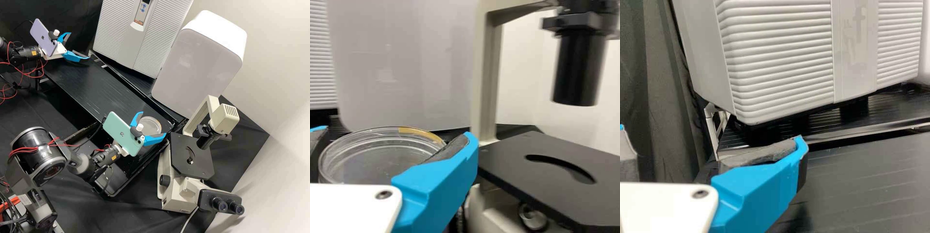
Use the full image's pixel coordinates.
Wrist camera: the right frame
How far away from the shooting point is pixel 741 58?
0.26 metres

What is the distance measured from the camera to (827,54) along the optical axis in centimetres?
30.2

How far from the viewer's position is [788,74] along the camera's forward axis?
0.28 metres

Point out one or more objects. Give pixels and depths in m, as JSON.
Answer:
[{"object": "curtain", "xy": [660, 97], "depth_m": 0.809}]

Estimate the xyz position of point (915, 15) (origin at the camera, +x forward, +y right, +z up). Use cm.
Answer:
(36.6, 23.9, 16.7)

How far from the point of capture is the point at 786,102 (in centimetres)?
29.7

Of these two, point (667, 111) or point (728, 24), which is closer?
point (728, 24)

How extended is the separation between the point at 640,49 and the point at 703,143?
1.355 feet

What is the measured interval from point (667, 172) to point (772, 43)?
2.594 ft

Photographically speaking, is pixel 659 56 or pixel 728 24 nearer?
pixel 728 24

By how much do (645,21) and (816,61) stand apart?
745 mm

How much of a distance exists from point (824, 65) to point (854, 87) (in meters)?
0.07

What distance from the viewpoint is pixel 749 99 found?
0.28 meters

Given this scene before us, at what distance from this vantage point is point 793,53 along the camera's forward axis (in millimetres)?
279

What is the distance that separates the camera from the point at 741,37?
0.26 metres

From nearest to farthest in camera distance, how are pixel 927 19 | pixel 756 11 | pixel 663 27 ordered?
1. pixel 756 11
2. pixel 927 19
3. pixel 663 27

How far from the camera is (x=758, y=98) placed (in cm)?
28.3

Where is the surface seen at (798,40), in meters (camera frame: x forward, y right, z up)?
(0.277, 0.031, 0.093)
